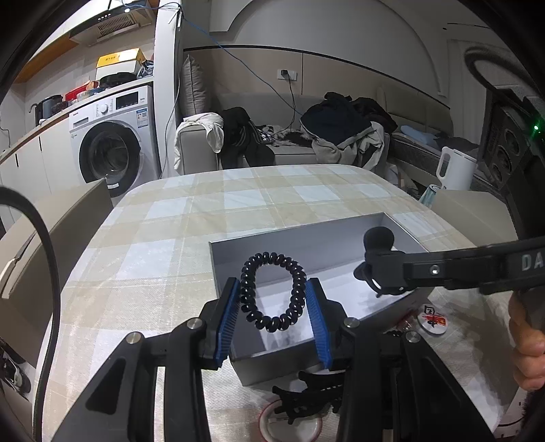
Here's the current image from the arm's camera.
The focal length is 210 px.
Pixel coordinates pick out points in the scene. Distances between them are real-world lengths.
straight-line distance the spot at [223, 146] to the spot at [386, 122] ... 1114 mm
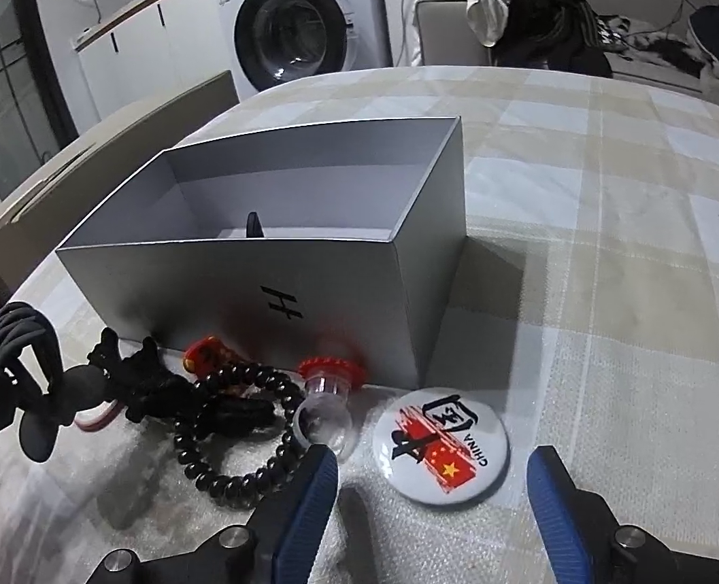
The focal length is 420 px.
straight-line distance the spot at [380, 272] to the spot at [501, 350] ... 66 mm
